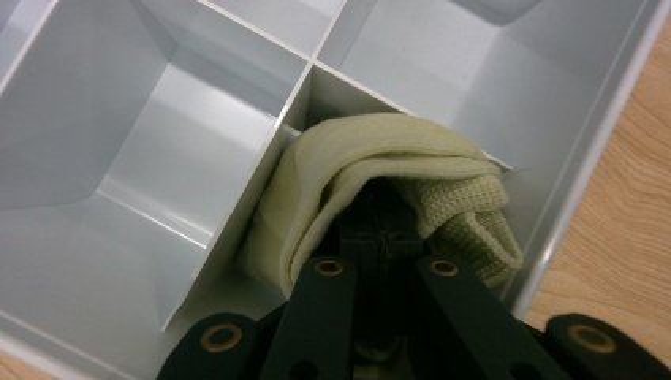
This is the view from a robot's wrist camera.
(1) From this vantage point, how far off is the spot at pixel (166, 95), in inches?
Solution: Around 5.4 inches.
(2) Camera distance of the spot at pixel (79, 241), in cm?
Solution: About 10.6 centimetres.
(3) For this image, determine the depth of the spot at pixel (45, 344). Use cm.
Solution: 6.2 centimetres from the camera.
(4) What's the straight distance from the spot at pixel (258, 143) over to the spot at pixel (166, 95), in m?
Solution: It comes to 0.041 metres.
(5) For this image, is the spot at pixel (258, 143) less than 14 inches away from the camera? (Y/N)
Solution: Y
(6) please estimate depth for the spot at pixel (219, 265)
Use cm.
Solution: About 10.4 centimetres from the camera.
